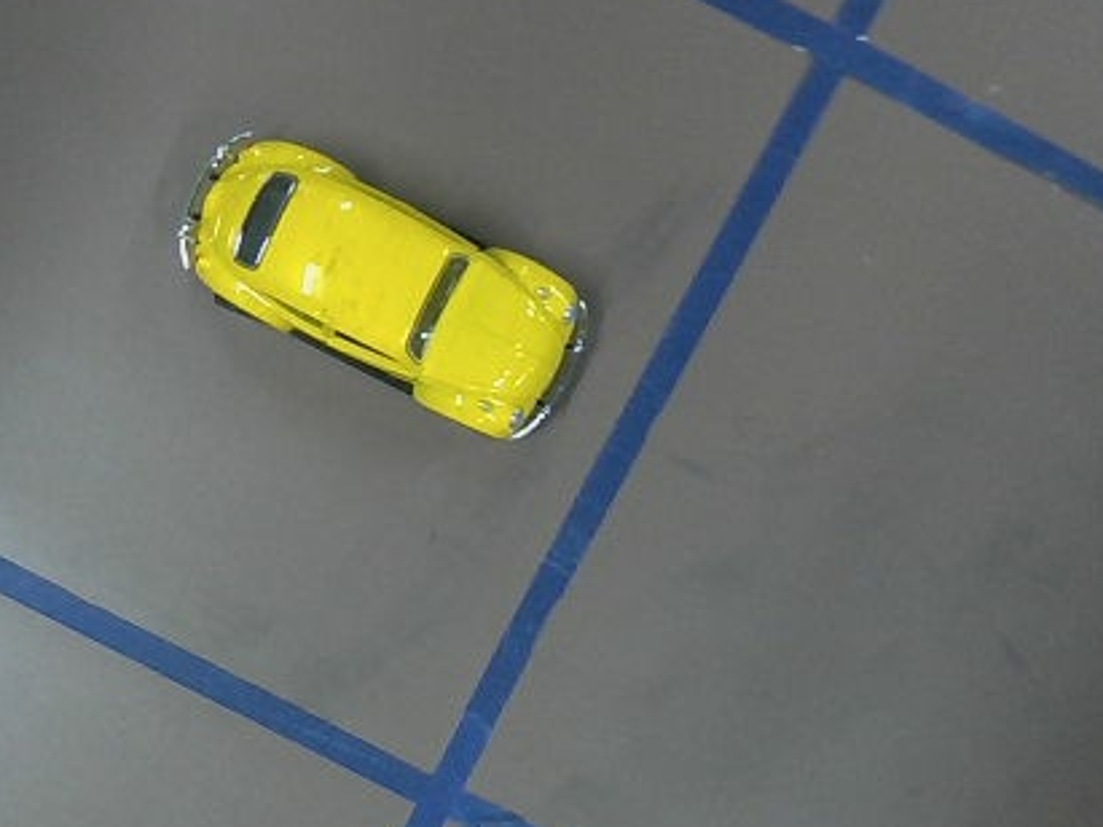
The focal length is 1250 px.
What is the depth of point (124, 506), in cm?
36.8
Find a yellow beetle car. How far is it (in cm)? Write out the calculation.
Pixel: (293, 242)
Edges: (197, 191), (572, 378)
Size in the image = sqrt((572 - 197)**2 + (378 - 191)**2) = 419 px
True size ~ 11.6 cm
Distance = focal length * true size / size in the image = 1250 * 11.6 / 419 = 34.6 cm
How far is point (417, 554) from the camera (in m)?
0.37
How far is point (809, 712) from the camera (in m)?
0.37
